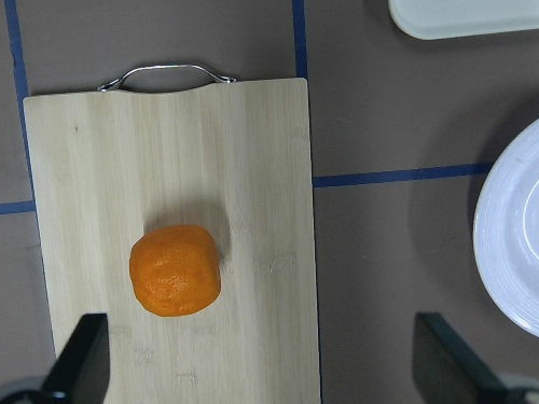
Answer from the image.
How far does the hand need to go straight ahead to be even with the orange seen at 176,270? Reply in plain English.
Estimated 21.0 cm.

State whether the orange seen at 176,270 appears left or right of the gripper. Reply in plain English.
Going by the photo, left.

